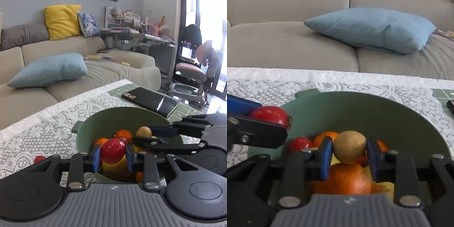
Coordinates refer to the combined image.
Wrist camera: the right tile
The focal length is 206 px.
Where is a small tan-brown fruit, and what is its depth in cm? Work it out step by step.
Position in the image: (349, 147)
Edge pixels: (349, 130), (349, 164)
Span in pixels = 164 - 130 = 34 px
True span ≈ 2.4 cm
Distance from the camera = focal length · true span / span in pixels = 206 · 2.4 / 34 = 14.5 cm
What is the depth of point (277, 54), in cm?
61.2
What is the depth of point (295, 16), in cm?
112.1
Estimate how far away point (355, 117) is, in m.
0.273
